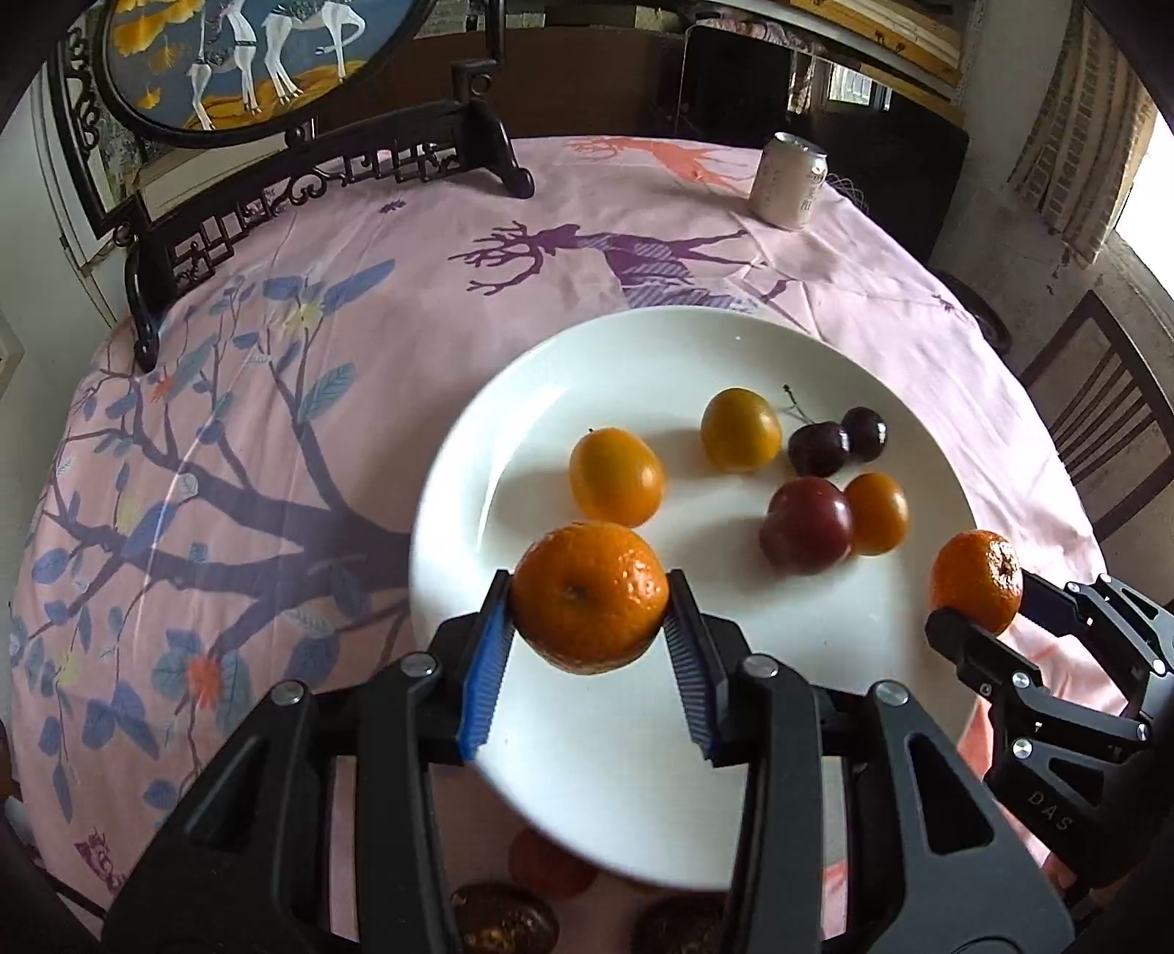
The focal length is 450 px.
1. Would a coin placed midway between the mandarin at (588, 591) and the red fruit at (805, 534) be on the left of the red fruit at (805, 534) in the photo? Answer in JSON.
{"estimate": "yes"}
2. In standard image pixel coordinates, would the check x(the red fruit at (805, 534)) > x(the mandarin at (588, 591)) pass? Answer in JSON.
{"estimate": "yes"}
